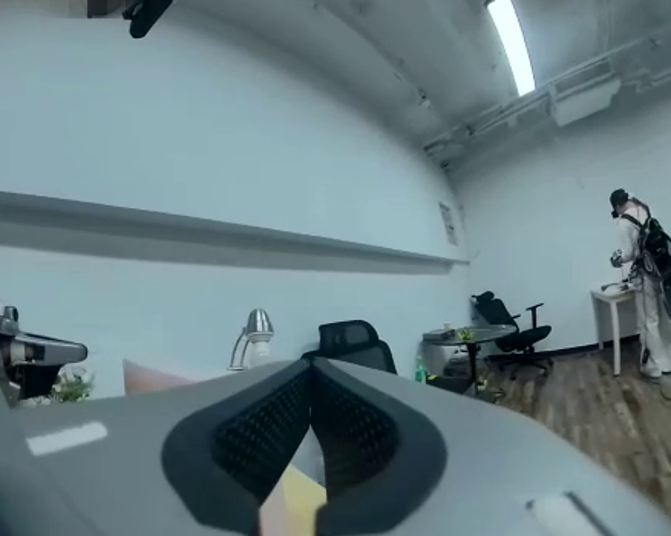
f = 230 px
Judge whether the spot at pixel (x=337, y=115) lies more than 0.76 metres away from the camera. Yes.
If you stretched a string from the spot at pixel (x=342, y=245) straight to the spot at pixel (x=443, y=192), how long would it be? 2.31 metres.
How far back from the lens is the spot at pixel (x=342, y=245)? 1.44 metres.
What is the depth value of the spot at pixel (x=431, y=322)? 2.23 metres.
